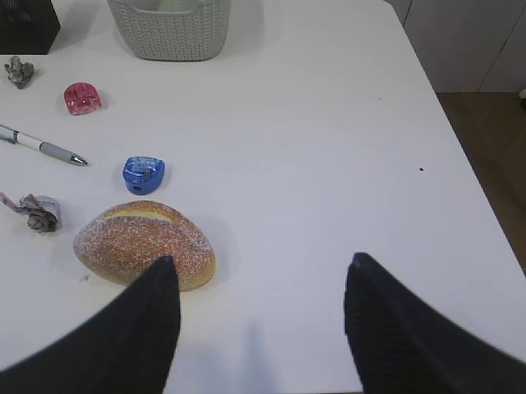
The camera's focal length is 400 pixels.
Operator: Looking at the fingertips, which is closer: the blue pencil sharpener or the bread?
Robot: The bread.
